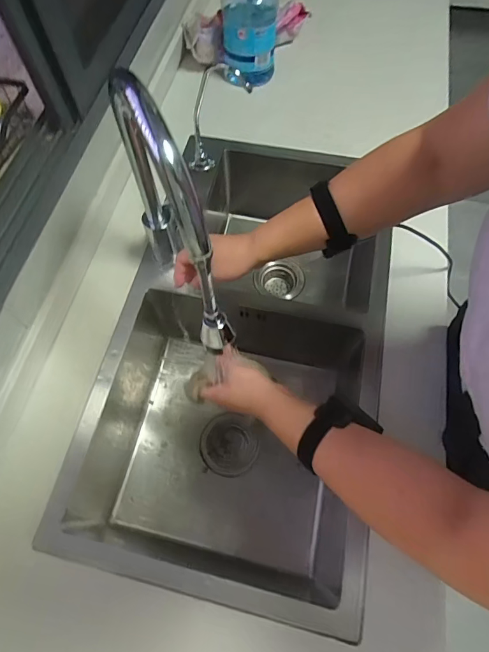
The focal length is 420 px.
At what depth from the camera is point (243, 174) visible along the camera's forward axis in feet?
2.798

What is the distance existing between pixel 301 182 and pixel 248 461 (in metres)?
0.561

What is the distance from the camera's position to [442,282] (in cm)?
68.6

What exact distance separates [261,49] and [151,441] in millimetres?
786

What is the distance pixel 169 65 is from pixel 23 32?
2.080 ft

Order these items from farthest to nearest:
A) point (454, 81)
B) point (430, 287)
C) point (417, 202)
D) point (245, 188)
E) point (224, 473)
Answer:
point (454, 81), point (245, 188), point (224, 473), point (430, 287), point (417, 202)

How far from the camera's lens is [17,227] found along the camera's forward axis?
602 millimetres

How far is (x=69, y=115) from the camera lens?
588mm

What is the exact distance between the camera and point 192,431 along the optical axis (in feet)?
2.593

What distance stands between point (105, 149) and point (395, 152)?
384mm

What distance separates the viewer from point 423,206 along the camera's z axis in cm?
45.2

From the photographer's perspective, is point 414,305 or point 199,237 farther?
point 414,305

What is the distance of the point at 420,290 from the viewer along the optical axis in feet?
2.278

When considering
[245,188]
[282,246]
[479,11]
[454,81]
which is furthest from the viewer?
[454,81]

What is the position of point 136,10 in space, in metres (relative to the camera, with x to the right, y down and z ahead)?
(-0.278, -0.814, 1.028)

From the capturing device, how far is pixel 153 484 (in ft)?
2.430

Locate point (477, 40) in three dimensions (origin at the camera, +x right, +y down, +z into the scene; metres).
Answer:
(0.631, -0.773, 1.120)

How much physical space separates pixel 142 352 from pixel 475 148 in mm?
617

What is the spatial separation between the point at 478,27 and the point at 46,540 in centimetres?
147.7

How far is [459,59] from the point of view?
1182mm

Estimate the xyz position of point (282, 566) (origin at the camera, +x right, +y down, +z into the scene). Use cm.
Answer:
(6.1, 39.1, 70.7)

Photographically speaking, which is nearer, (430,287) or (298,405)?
(298,405)

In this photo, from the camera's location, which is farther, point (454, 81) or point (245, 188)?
point (454, 81)
